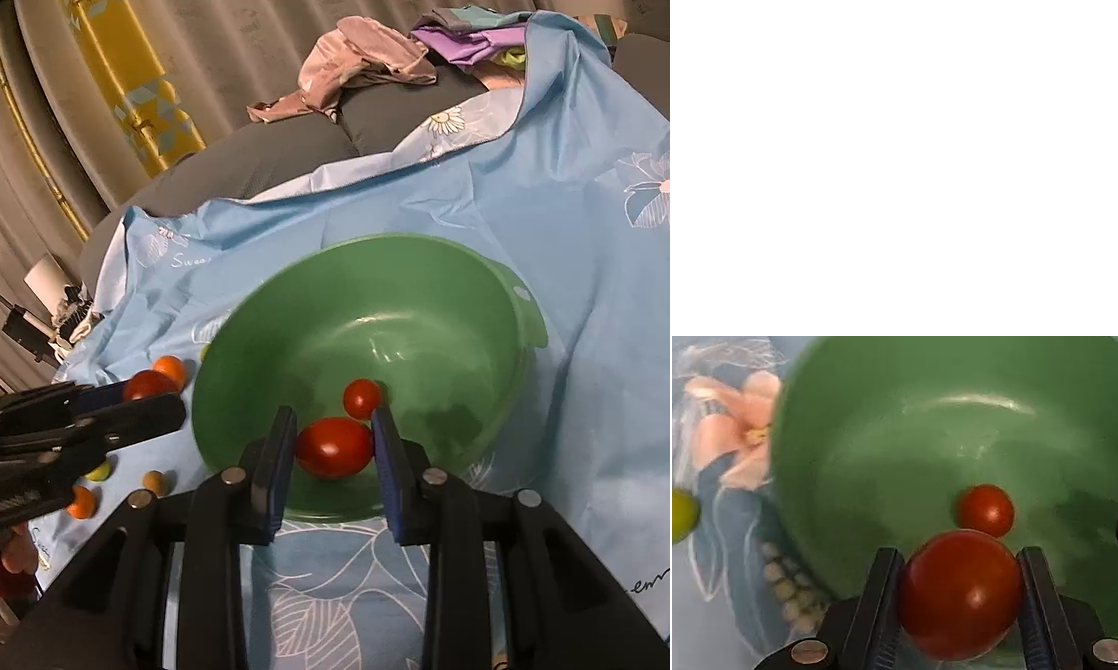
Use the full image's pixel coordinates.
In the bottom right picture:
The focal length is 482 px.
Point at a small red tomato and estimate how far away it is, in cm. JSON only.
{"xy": [986, 510], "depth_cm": 24.1}
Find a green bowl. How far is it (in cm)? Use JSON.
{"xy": [888, 403], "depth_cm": 27.9}
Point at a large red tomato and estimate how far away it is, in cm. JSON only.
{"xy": [959, 594], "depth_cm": 10.0}
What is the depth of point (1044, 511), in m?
0.273
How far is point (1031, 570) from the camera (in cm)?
10.7
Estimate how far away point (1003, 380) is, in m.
0.302
